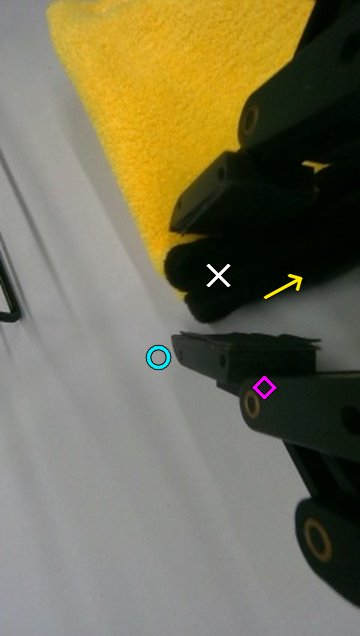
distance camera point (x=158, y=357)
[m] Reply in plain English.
The distance from the camera to point (x=158, y=357) is 0.123 metres.
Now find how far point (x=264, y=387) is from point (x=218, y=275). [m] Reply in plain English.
The Euclidean distance from point (x=218, y=275) to point (x=264, y=387) measures 0.039 metres.
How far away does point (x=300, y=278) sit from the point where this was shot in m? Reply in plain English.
From the look of it, point (x=300, y=278) is 0.096 metres from the camera.
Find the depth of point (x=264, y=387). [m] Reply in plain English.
From the lens, point (x=264, y=387) is about 0.063 metres away.
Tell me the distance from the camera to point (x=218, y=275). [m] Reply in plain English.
Along the camera's viewing axis, point (x=218, y=275) is 0.092 metres out.
